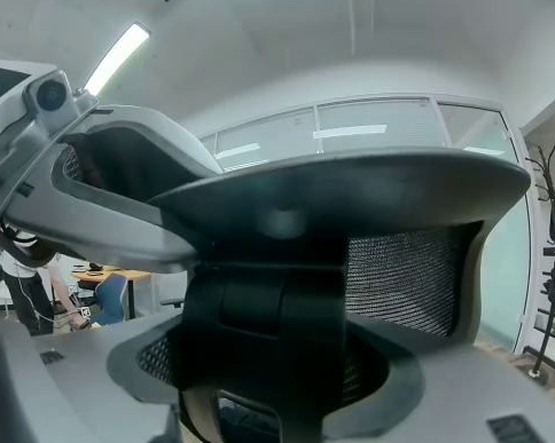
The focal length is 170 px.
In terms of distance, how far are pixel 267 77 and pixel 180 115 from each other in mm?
1308

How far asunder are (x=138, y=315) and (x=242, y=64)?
3833 millimetres

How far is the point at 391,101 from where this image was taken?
1.228m

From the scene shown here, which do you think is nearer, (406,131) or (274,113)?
(406,131)

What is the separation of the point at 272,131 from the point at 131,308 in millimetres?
2636

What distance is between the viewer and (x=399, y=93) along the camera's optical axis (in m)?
1.193

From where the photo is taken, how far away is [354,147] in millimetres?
1309

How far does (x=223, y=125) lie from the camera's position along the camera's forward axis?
5.725 feet

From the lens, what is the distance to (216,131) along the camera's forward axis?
175.1 centimetres

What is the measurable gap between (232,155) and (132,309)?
7.385ft

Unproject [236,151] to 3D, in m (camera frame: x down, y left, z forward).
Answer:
(-0.704, 0.398, 1.647)

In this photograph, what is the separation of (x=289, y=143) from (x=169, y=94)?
7.755 feet

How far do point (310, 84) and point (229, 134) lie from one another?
966 mm

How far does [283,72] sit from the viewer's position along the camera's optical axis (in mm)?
1567

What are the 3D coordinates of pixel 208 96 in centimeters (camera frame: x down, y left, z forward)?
(-162.8, 86.1, 187.2)

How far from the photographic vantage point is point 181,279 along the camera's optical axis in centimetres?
171.6

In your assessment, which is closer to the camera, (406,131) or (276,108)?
(406,131)

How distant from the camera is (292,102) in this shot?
1.511 meters

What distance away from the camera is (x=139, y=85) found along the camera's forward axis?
1839 millimetres

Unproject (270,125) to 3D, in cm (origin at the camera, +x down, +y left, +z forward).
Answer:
(-92.8, 6.0, 156.2)

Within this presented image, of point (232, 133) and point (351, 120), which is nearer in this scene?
point (351, 120)
